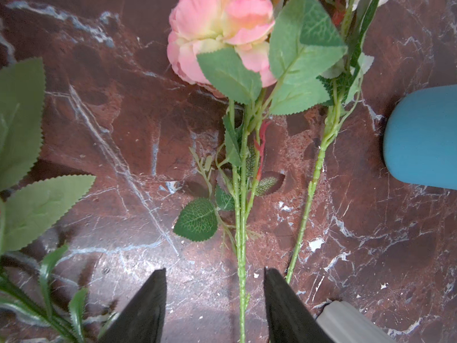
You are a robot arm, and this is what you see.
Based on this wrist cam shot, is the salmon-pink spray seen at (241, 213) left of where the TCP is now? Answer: No.
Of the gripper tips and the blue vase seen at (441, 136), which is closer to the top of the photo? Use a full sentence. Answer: The blue vase seen at (441, 136) is closer to the top edge than the gripper tips.
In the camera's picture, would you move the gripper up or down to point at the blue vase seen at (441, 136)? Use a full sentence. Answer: In the camera picture, the vertical way to aim at the blue vase seen at (441, 136) is up.
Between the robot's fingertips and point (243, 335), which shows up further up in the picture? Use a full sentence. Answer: The robot's fingertips are further up in the picture.
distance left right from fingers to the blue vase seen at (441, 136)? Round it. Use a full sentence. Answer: I need to move sideways to line up with the blue vase seen at (441, 136), and the move is 21 cm right.
